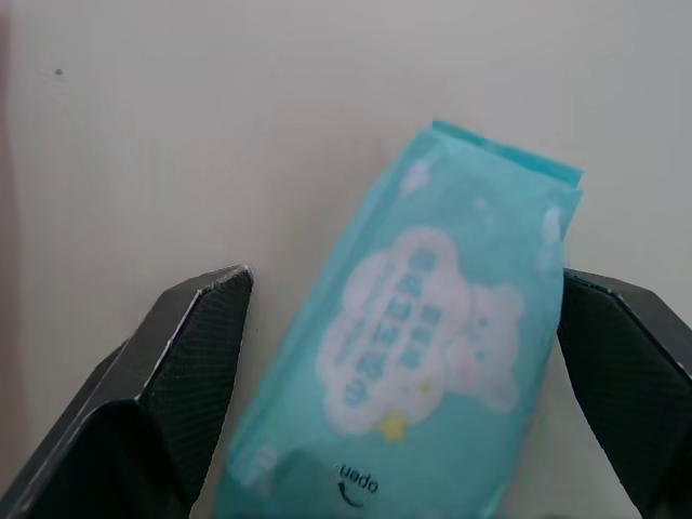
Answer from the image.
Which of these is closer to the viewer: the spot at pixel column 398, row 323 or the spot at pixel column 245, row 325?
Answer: spot at pixel column 398, row 323
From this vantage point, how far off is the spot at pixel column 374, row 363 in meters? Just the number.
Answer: 0.074
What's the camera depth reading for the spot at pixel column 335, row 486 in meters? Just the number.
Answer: 0.068
